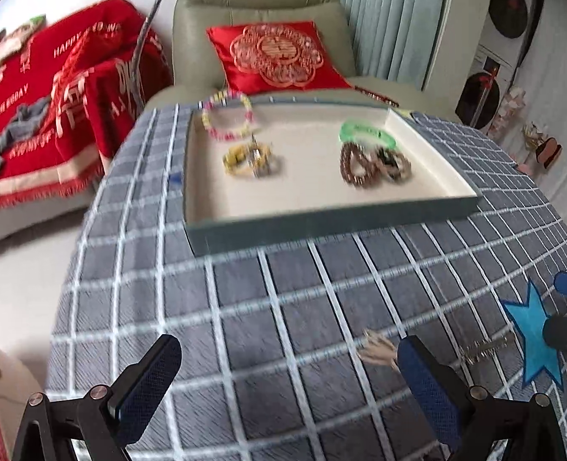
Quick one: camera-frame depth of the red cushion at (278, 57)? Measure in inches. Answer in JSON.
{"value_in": 28.3}
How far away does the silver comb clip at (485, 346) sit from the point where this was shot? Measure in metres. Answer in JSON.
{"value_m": 0.145}
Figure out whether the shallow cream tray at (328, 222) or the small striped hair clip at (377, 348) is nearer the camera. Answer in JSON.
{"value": "small striped hair clip"}
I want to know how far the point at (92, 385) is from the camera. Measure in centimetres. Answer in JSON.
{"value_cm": 11.4}
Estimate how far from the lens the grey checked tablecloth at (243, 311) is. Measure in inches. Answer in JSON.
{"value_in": 6.3}
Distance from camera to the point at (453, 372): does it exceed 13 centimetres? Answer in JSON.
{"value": false}
